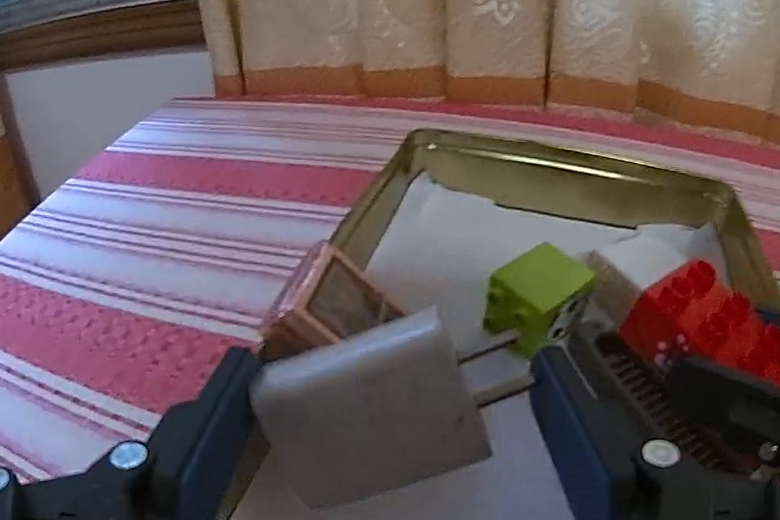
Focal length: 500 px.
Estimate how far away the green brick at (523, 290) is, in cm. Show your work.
True size ≈ 3.3 cm
Endpoints: (495, 271), (560, 315)
Apparent size = sqrt((560 - 495)^2 + (315 - 271)^2) = 78 px
Distance from the camera = focal length * true size / apparent size = 500 * 3.3 / 78 = 21.2 cm
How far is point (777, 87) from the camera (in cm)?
39.2
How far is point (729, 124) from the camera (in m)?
0.418
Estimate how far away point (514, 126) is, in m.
0.430
